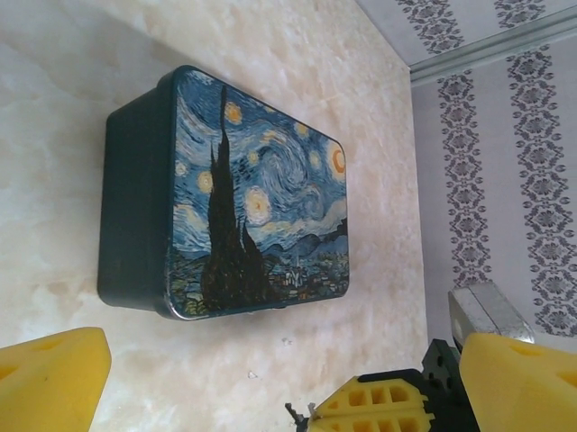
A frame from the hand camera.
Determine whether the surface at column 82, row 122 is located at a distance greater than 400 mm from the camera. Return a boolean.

false

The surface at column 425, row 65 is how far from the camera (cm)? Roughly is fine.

It's roughly 78 cm from the lens.

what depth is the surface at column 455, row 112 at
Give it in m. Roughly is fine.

About 0.76 m from the camera.

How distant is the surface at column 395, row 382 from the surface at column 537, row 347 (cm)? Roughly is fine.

14 cm

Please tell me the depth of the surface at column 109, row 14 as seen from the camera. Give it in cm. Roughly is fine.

Somewhere near 23 cm.

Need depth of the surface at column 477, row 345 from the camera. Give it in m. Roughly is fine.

The camera is 0.08 m from the surface at column 477, row 345.

